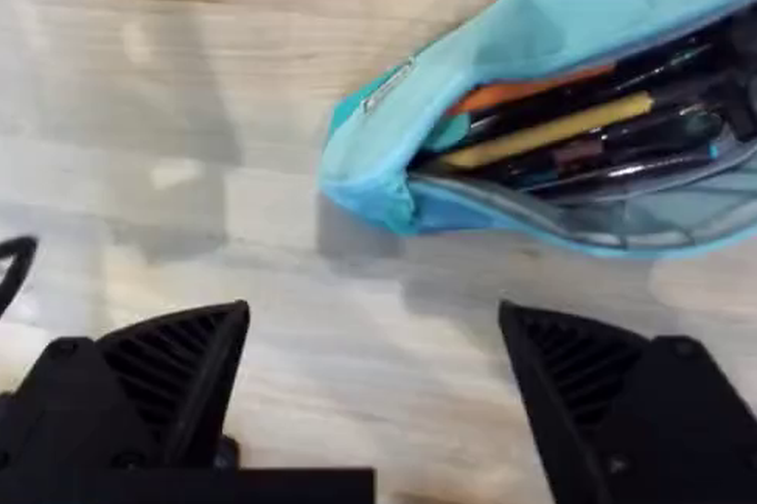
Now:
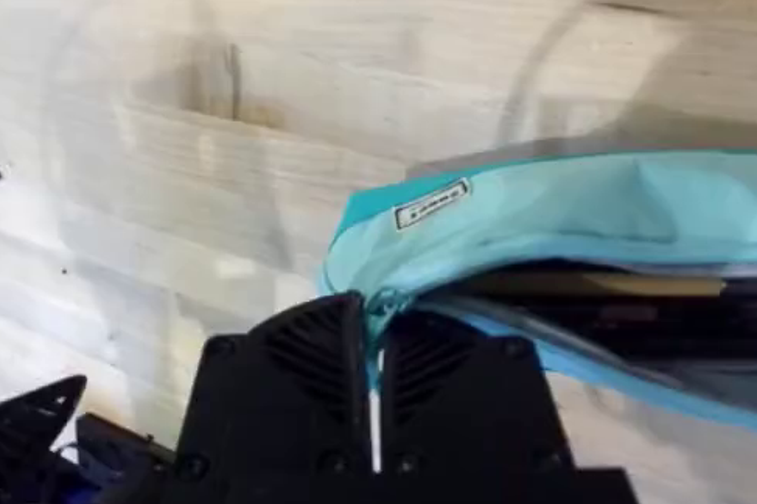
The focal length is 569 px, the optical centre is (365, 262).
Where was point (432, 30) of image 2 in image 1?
out of view
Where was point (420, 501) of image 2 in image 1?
on the gripper
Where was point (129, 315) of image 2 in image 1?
[49, 256]
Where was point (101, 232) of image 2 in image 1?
[7, 161]
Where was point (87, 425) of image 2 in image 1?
[4, 403]
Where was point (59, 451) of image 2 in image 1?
out of view
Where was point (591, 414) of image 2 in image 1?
[571, 257]
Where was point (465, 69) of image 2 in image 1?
out of view
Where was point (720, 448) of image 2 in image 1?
[694, 264]
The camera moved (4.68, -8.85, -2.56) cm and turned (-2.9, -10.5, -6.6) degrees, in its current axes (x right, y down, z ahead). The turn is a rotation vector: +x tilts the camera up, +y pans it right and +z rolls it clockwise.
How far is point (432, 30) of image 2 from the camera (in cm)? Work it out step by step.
Same point in image 1: out of view, so can't triangulate
Depth by eye: about 29.8 cm
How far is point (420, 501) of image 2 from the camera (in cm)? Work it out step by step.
Same point in image 1: it moves with the camera, so can't triangulate
Depth by eye: about 9.9 cm
